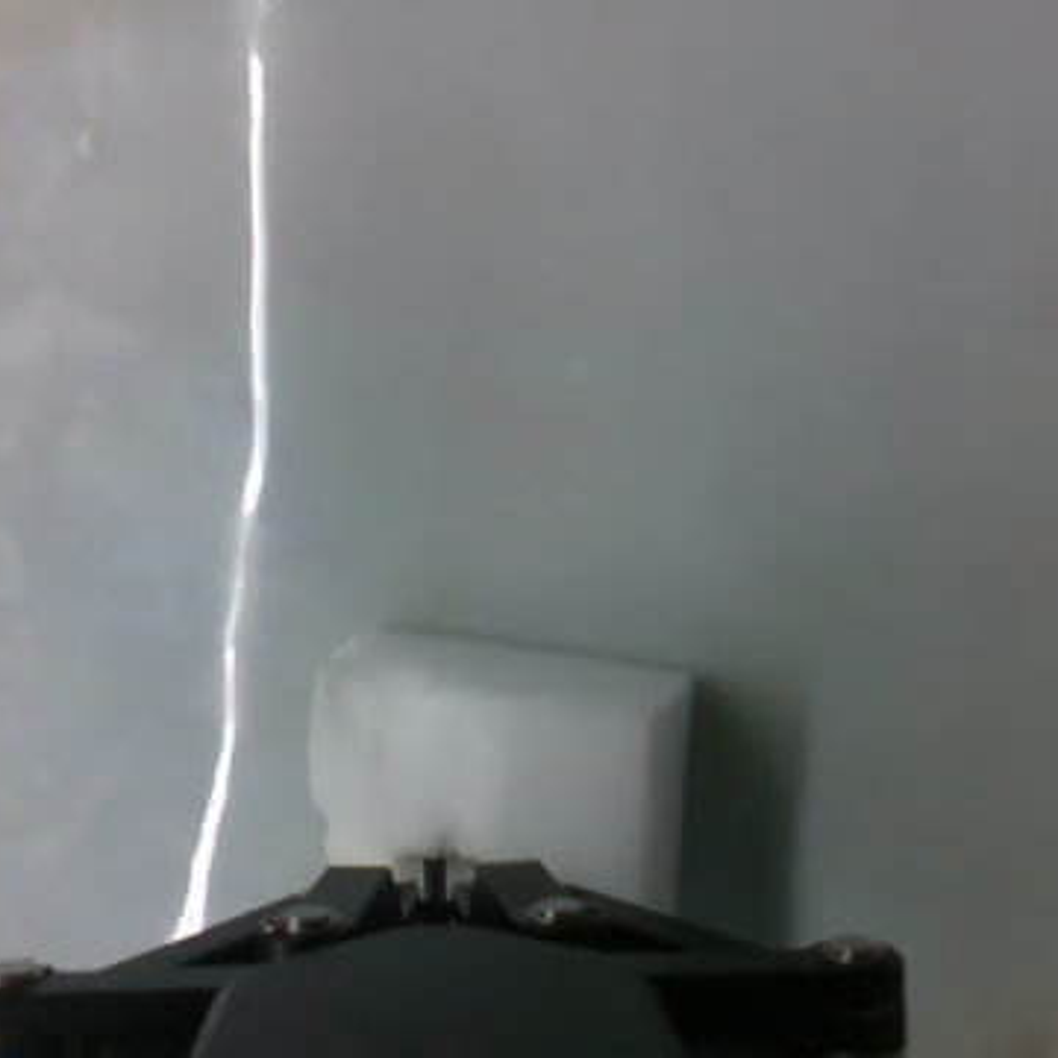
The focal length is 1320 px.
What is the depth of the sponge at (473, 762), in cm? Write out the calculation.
Actual size ≈ 7.1 cm
Endpoints: (312, 739), (679, 792)
Size in the image = √((679 - 312)² + (792 - 739)²) = 371 px
Distance from the camera = focal length × actual size / size in the image = 1320 × 7.1 / 371 = 25.3 cm
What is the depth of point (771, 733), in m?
0.247
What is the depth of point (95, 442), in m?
0.292
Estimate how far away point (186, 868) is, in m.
0.297
